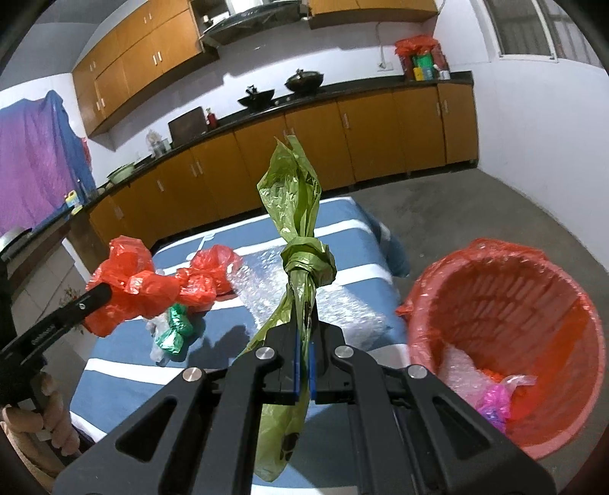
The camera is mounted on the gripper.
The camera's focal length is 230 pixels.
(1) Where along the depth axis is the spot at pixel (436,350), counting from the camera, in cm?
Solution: 19.2 centimeters
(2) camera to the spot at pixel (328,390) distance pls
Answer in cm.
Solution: 6.3 centimeters
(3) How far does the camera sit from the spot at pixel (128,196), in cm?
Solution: 162.6 centimeters
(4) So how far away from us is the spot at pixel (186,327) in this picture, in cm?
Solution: 27.9 centimeters
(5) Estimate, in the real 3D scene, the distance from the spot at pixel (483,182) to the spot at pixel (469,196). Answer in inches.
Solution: 12.2 inches
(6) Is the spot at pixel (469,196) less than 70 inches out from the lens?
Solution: yes
